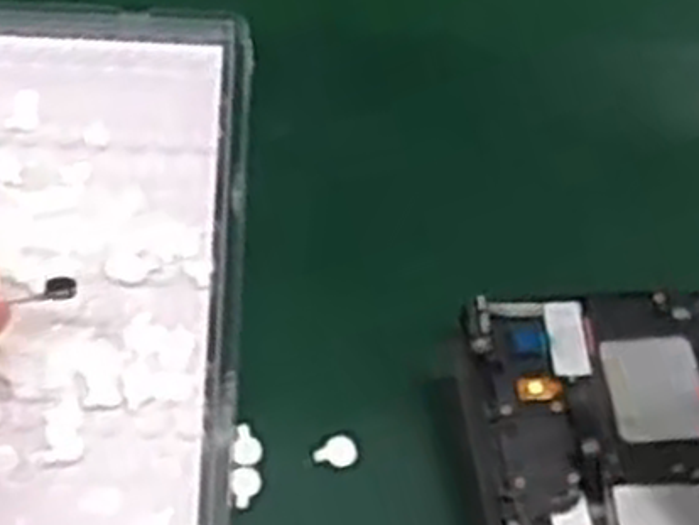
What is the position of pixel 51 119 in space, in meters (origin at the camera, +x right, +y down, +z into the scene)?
(-0.100, -0.048, 0.438)

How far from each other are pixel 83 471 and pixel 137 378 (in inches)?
1.27

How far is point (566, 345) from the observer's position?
1.300 feet

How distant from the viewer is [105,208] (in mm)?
425

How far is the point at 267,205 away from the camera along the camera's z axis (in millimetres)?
442

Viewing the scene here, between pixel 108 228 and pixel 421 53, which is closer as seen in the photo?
pixel 108 228

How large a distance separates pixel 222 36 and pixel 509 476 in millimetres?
185

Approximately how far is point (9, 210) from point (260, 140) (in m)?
0.090

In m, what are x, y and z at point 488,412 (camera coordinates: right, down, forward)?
(0.039, 0.042, 0.383)

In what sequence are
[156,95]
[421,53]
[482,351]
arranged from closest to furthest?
[482,351] → [156,95] → [421,53]

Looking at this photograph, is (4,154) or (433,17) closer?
(4,154)

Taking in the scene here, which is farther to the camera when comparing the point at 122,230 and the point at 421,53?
the point at 421,53

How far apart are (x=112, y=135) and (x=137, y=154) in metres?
0.011

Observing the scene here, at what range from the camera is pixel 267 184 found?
1.465 feet

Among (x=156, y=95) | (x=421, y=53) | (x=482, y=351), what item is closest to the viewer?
(x=482, y=351)

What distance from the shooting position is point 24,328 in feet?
1.309

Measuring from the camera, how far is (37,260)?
1.348 feet

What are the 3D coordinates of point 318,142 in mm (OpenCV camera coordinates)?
(-11, -42, 464)

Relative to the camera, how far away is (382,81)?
19.23 inches

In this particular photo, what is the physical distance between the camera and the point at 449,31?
51.1 centimetres

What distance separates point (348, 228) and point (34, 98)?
11.5 cm

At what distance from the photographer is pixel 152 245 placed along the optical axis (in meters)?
0.418

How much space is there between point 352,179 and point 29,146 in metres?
0.110
